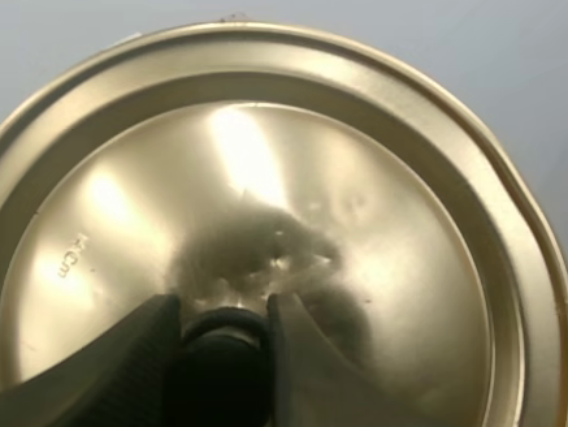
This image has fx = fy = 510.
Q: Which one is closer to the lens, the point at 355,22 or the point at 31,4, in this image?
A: The point at 31,4.
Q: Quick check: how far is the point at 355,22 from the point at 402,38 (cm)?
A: 5 centimetres.
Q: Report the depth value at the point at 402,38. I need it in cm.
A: 47 centimetres.
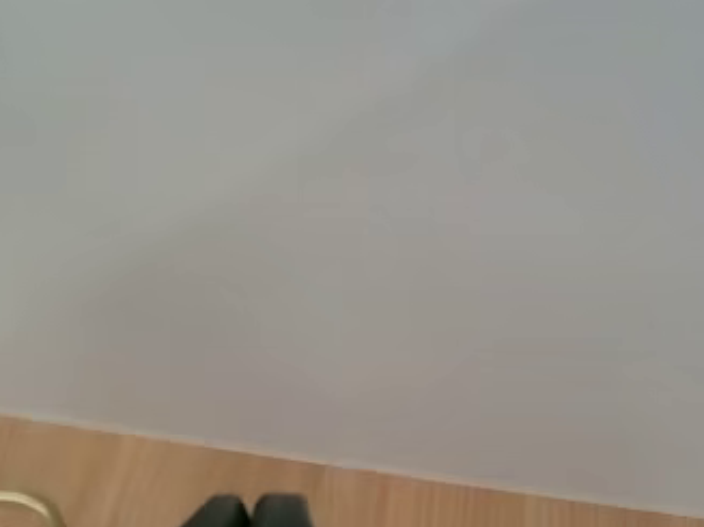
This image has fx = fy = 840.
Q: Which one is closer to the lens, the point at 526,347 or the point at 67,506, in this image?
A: The point at 526,347.
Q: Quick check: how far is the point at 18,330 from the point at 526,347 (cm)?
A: 30 centimetres.
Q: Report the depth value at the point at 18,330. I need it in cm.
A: 50 centimetres.
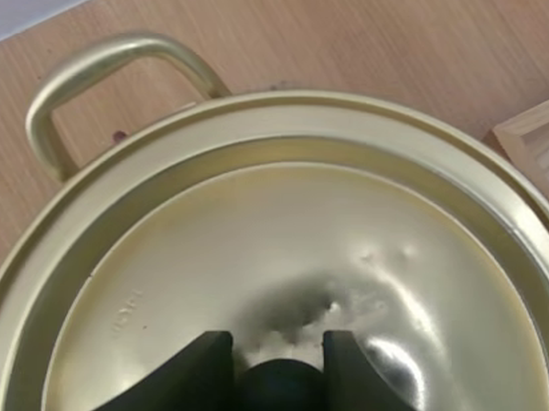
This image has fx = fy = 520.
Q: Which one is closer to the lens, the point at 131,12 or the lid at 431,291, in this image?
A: The lid at 431,291.
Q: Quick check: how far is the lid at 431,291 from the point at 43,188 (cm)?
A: 17 centimetres.
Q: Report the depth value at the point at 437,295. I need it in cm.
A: 13 centimetres.
